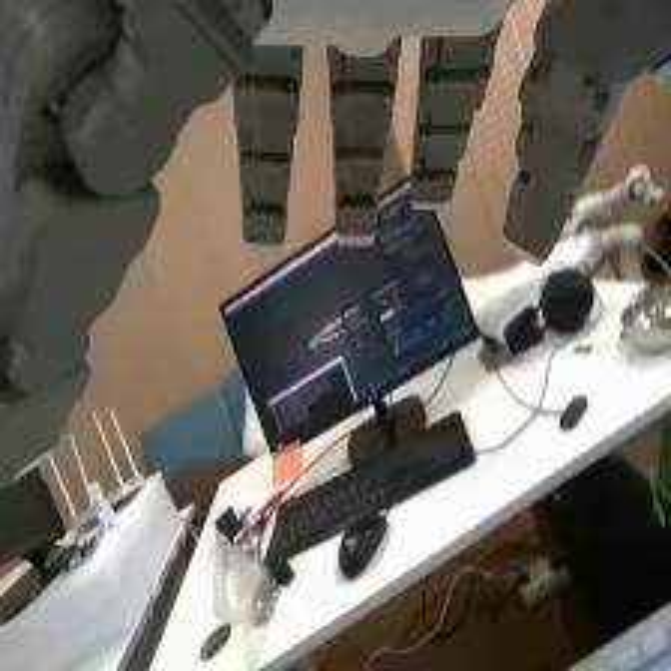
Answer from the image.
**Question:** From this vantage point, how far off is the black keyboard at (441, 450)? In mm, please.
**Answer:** 800 millimeters

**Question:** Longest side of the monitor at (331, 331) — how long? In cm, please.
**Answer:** 53.6 centimeters

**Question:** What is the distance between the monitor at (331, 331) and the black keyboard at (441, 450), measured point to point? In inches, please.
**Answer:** 13.4 inches

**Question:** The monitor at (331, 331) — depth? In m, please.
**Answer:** 0.989 meters

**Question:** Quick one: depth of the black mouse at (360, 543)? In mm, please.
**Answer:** 674 millimeters

